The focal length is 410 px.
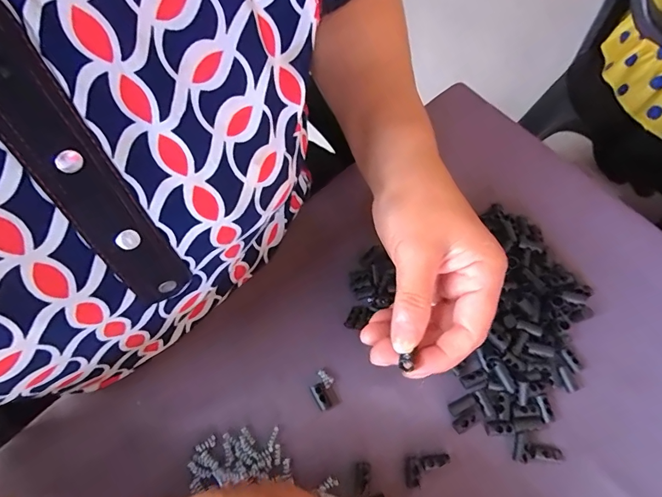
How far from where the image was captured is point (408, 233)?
0.232 metres

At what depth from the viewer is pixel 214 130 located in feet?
0.665

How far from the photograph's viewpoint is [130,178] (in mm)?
192

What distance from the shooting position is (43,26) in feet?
0.493

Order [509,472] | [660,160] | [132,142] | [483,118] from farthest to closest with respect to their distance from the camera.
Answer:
[660,160] → [483,118] → [509,472] → [132,142]

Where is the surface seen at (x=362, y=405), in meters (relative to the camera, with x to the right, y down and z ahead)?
(0.022, 0.110, 0.291)

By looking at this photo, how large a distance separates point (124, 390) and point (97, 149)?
19.3 cm

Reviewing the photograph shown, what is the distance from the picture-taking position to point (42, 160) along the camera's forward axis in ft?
0.553

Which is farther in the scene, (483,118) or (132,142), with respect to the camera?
(483,118)

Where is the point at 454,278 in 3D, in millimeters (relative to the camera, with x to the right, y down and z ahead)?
(71, 17, 238)

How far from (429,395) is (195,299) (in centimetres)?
17.5

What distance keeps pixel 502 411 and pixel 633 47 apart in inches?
22.19

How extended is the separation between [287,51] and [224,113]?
4.9 centimetres

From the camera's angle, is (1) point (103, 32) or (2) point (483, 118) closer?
(1) point (103, 32)

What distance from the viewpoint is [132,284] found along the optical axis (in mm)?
217

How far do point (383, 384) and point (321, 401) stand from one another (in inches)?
1.78

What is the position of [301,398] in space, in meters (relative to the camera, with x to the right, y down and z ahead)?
(-0.021, 0.107, 0.297)

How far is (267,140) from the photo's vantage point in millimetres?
221

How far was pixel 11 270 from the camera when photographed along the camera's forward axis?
0.175 meters

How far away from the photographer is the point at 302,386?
0.987ft

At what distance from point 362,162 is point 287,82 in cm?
9.2

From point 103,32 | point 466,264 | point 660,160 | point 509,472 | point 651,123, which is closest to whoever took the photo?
point 103,32
